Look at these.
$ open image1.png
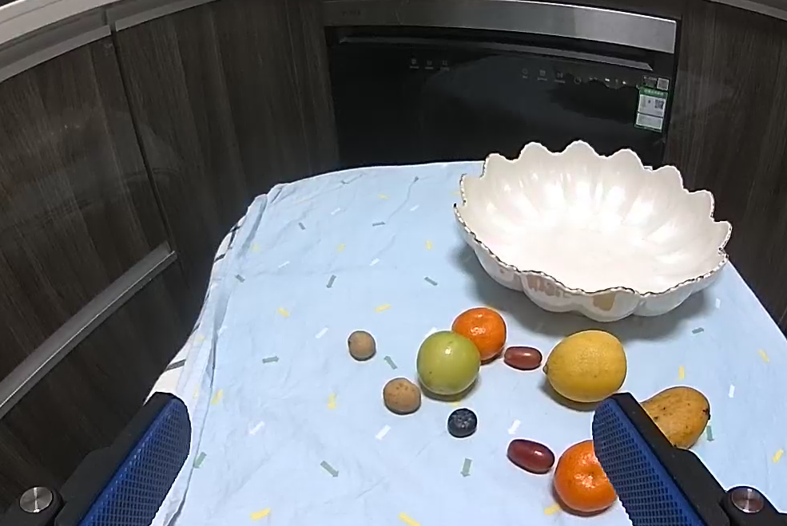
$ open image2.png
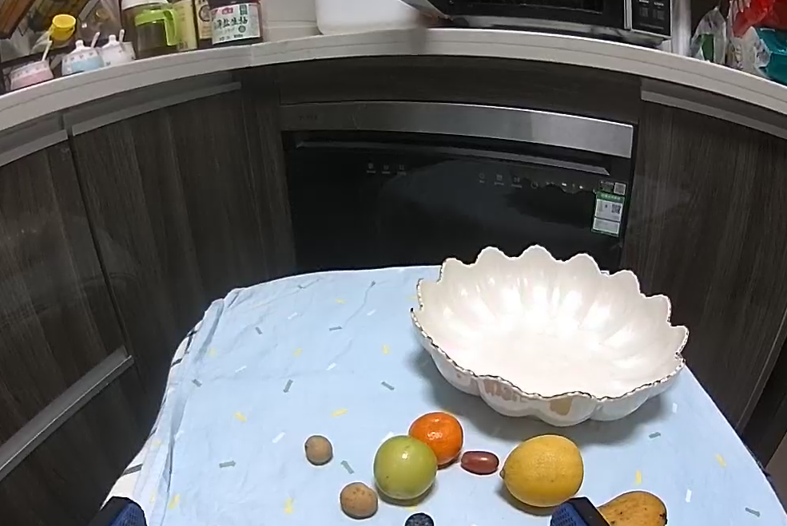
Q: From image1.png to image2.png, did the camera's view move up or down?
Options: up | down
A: up
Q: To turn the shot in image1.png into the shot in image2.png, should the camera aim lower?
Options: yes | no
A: no
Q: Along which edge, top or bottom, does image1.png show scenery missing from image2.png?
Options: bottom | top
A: bottom
